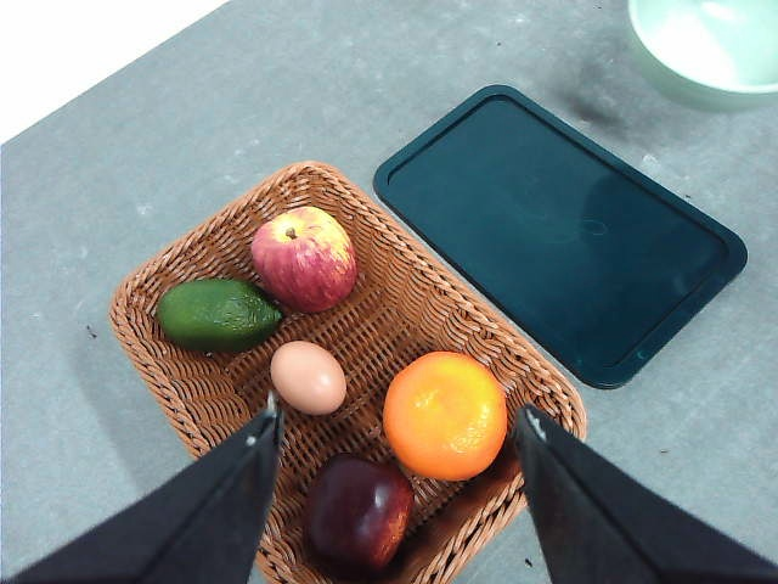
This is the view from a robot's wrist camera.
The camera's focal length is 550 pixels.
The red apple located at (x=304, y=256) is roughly 3 inches across.
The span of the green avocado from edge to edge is 2 inches.
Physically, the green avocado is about 3 inches in length.
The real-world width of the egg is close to 2 inches.
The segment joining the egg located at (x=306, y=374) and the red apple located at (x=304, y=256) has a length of 3 inches.
